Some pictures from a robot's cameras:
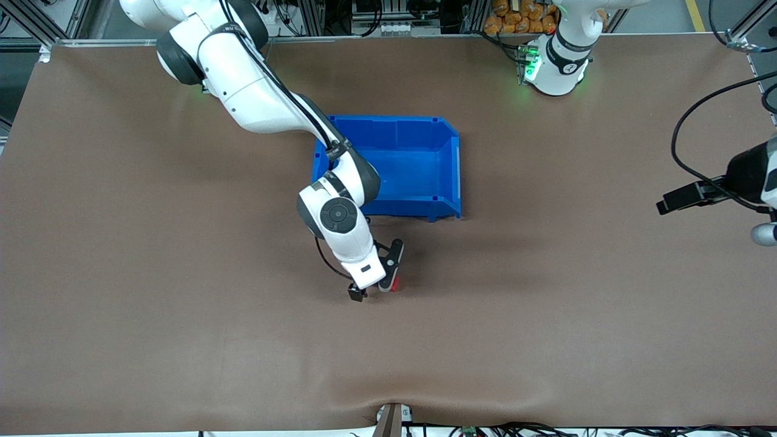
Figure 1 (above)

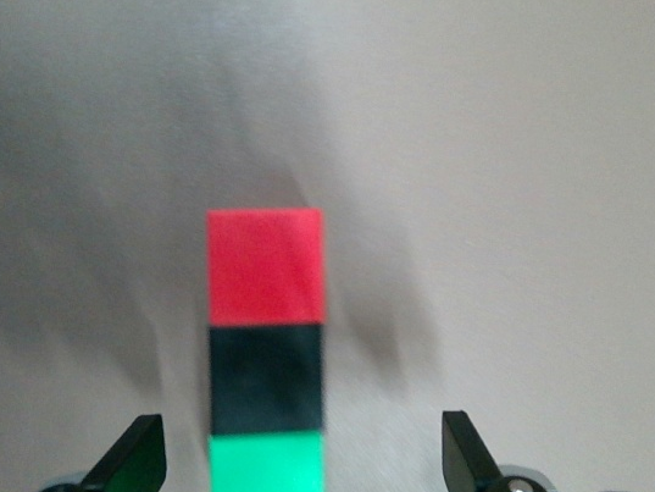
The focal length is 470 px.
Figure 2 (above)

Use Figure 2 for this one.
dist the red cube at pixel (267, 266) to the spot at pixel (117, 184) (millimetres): 75
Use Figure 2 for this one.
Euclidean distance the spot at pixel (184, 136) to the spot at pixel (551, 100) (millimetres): 146
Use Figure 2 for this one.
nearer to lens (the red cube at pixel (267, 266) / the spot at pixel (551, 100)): red cube at pixel (267, 266)
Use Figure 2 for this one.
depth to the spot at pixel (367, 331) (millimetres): 181
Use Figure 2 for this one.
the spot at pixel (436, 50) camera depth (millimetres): 186
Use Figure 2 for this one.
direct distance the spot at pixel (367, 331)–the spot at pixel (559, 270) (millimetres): 82
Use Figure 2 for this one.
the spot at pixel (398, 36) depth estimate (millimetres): 184
